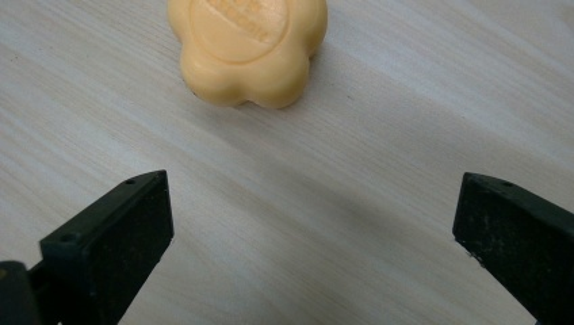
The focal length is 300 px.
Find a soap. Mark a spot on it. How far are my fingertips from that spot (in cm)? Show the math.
Where the fingertips would meet: pixel (309, 179), depth ≈ 11.2 cm
Soap: pixel (247, 46), depth ≈ 10.7 cm
Forward = object depth − fingertip depth = 10.7 − 11.2 = -0.5 cm
Right of the fingertips ≈ -2.3 cm
Down from the fingertips ≈ -4.9 cm
Distance = √(forward² + right² + down²) = √((-0.5)² + (-2.3)² + (-4.9)²) = 5.4 cm
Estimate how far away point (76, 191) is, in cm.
14.8
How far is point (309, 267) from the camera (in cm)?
13.9
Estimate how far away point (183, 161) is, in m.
0.144
